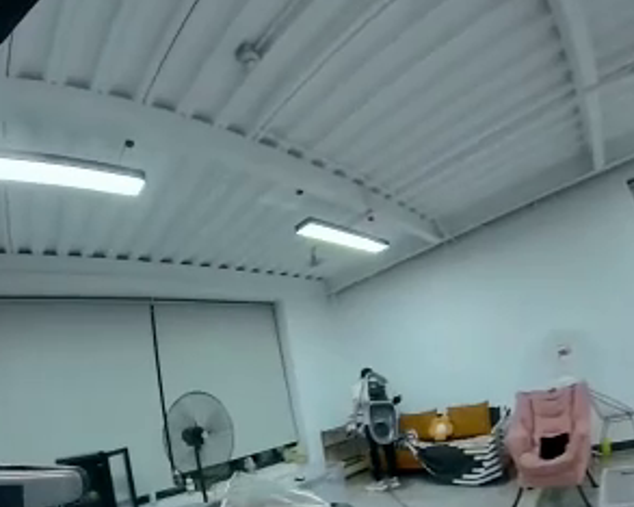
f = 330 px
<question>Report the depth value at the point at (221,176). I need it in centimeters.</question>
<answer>255.0 centimeters from the camera.</answer>
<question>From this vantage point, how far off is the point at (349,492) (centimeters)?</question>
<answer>It's 305.6 centimeters away.</answer>
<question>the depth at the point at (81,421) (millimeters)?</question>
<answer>About 2428 millimeters.</answer>
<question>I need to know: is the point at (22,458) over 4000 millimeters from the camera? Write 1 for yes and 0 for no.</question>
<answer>0</answer>
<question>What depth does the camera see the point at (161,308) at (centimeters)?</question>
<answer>Around 358.8 centimeters.</answer>
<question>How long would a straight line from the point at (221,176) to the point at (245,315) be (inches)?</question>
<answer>The distance is about 91.5 inches.</answer>
